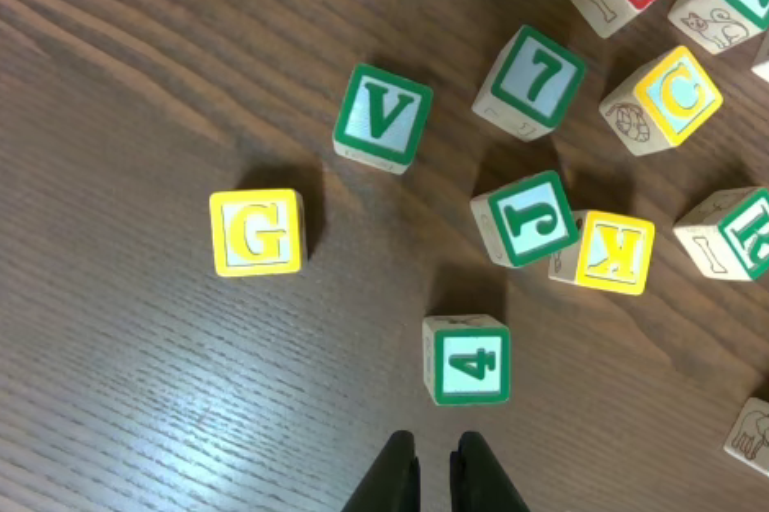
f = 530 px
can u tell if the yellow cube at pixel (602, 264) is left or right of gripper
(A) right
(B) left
A
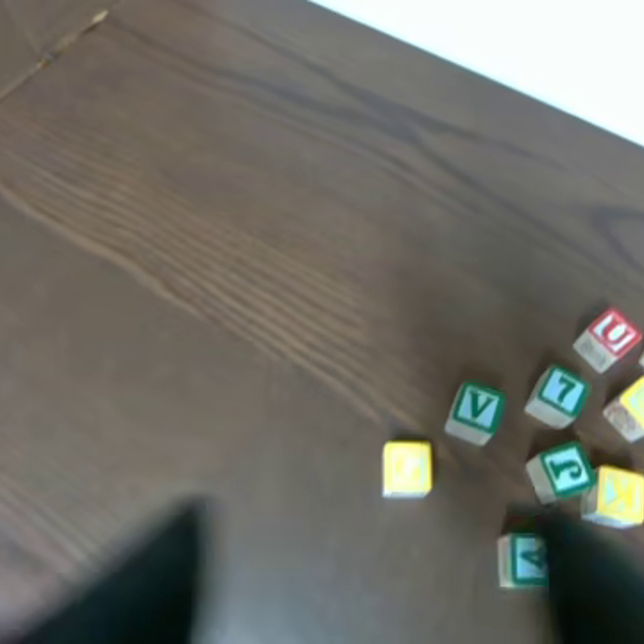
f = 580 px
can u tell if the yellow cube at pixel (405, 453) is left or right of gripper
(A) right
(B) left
A
